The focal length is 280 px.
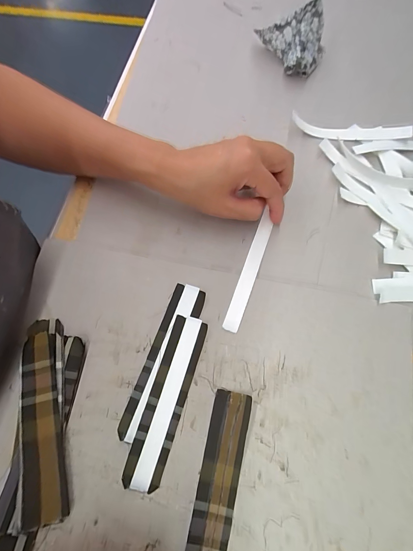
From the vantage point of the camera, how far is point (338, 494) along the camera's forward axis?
8.61 inches

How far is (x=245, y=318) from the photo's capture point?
0.882 ft

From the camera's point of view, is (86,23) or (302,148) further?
(86,23)

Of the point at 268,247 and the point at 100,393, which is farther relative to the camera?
the point at 268,247

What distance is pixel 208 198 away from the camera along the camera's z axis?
25.9cm

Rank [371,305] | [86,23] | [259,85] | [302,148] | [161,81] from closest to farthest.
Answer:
[371,305] < [302,148] < [259,85] < [161,81] < [86,23]

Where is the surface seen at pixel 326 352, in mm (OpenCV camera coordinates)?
(110, 71, 256)

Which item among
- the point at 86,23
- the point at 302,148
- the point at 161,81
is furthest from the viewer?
the point at 86,23

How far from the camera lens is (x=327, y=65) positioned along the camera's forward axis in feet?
1.287

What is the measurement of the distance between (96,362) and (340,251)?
10.27 inches

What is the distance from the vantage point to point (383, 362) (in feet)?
0.825

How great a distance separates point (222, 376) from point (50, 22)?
216.4cm

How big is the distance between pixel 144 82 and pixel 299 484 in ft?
2.796

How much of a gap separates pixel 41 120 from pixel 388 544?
0.454m

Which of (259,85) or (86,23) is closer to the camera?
(259,85)

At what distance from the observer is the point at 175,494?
223 mm

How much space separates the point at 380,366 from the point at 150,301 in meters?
0.220

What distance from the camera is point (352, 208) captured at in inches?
12.13

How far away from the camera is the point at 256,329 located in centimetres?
26.5

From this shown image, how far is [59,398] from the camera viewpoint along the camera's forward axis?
23.9 centimetres

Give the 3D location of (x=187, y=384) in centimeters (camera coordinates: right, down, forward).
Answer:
(-1.7, 9.7, 25.0)

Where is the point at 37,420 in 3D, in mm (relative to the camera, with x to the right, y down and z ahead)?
(-136, 117, 229)

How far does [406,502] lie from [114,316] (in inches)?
11.32
